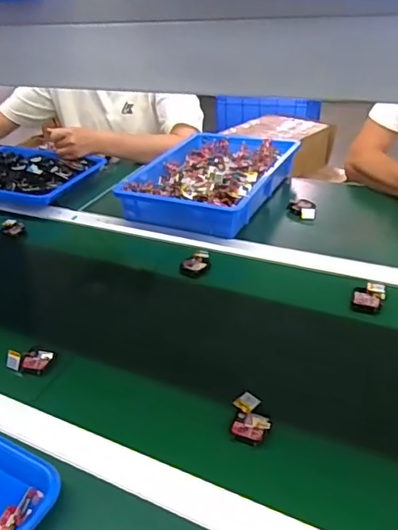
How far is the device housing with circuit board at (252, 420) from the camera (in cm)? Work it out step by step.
Edge pixels: (249, 392), (249, 445)
Physical size ≈ 5.6 cm
Apparent size = 445 - 392 = 53 px
Focal length ≈ 510 px
Depth = focal length × physical size / apparent size = 510 × 5.6 / 53 = 53.9 cm
